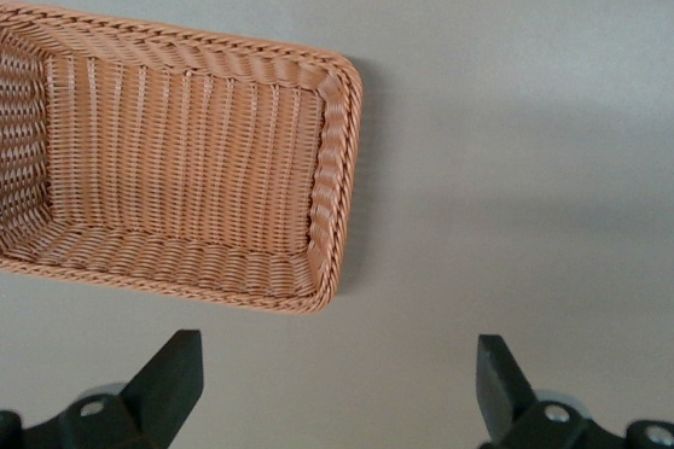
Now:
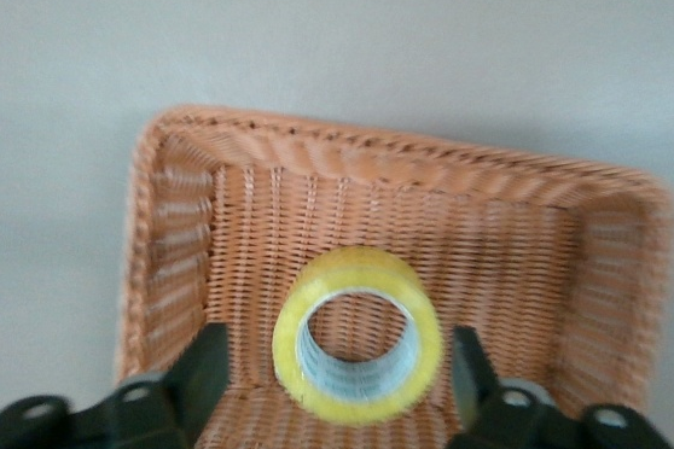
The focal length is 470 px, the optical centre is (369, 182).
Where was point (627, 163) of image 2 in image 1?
[363, 56]
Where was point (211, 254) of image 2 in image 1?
[47, 123]
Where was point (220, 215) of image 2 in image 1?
[51, 93]
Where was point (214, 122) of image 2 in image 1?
[17, 13]
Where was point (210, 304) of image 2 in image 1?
[51, 163]
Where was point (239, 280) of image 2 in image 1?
[71, 144]
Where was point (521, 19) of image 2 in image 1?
out of view
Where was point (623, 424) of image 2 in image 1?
on the gripper
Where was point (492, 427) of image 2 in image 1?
on the gripper
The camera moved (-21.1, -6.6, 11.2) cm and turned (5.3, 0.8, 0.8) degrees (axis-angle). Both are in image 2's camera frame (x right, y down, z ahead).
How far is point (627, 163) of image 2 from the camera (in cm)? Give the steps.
In image 1: (363, 56)
Lens distortion: small
Without the rotation = (363, 56) rotated by (-5.3, -0.8, -0.8) degrees = (355, 102)
Shift in x = 355 - 627 = -272 px
Pixels from centre = 355 - 369 = -14 px
Depth = (focal length × move right - pixels from centre × move ahead) / shift = (470 × (-21.1) - (-14) × 11.2) / (-272) = (-9917 - (-156.8)) / (-272) = -9760.2 / (-272) = 35.9 cm
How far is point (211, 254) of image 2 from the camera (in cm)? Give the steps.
In image 1: (47, 123)
Lens distortion: small
Without the rotation = (47, 123) rotated by (-5.3, -0.8, -0.8) degrees = (39, 171)
Shift in x = 39 - 211 = -172 px
Pixels from centre = 39 - 369 = -330 px
Depth = (focal length × move right - pixels from centre × move ahead) / shift = (470 × (-21.1) - (-330) × 11.2) / (-172) = (-9917 - (-3696)) / (-172) = -6221 / (-172) = 36.2 cm
